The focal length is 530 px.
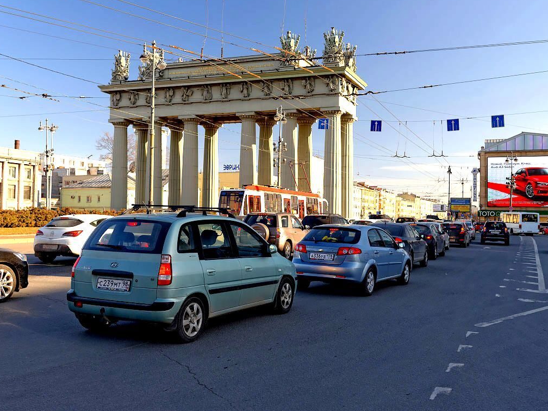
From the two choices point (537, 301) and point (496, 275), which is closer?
point (537, 301)

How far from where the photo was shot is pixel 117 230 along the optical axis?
6.98 meters

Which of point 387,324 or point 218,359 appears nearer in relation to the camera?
point 218,359

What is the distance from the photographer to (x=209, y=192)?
170ft

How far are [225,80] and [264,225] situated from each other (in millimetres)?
31375

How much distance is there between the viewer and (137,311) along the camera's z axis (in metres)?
6.48

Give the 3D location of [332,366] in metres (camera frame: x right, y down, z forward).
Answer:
(0.65, 1.77, 5.89)

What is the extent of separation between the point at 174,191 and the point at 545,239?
38843 mm

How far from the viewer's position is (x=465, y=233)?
1353 inches

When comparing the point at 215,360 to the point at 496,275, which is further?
the point at 496,275

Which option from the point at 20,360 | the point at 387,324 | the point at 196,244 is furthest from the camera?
the point at 387,324

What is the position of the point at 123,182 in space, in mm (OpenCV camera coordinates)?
(-14852, -2238, 53067)

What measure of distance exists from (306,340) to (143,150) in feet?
168

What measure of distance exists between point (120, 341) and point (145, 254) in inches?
48.4

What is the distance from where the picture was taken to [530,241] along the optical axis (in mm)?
48878

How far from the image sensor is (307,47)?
45814 mm

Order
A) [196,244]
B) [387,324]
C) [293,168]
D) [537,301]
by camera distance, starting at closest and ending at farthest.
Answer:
1. [196,244]
2. [387,324]
3. [537,301]
4. [293,168]

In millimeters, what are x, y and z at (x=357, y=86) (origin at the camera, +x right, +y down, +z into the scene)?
(7460, -10554, 47024)

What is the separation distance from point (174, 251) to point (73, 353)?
1613 millimetres

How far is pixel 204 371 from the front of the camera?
5.64 metres

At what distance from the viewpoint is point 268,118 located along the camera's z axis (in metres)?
50.0

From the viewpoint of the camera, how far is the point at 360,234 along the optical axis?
11.4m

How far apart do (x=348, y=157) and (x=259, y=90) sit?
10091 millimetres
